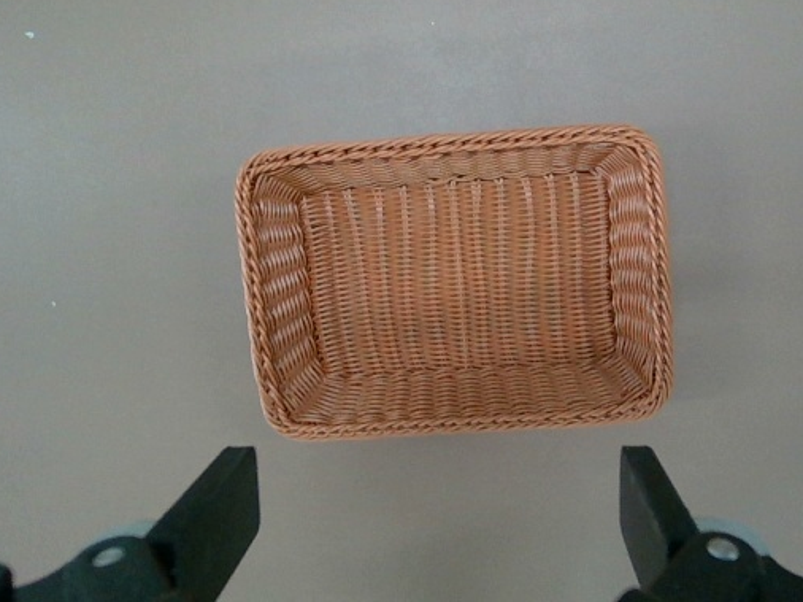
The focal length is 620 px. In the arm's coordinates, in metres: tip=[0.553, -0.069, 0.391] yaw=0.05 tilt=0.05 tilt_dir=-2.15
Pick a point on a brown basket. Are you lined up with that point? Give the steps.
Brown basket: pixel (472, 280)
Where the gripper would land: (481, 241)
Error right in the picture ≈ -0.009 m
Error up in the picture ≈ -0.035 m
Picture right, in the arm's axes = (cos(yaw), sin(yaw)) = (cos(0.05), sin(0.05)) = (0.999, 0.050)
Picture up, in the arm's axes = (-sin(yaw), cos(yaw)) = (-0.050, 0.999)
Move = error right · picture right + error up · picture up = -0.009 · (0.999, 0.050) + (-0.035) · (-0.050, 0.999) = (-0.007, -0.035) m
Target = tip + move = (0.553, -0.069) + (-0.007, -0.035) = (0.546, -0.104) m
Distance to move = √((-0.007)² + (-0.035)²) = 0.036 m
Lined up (within 0.02 m)? 0.036 ≥ 0.02, so no
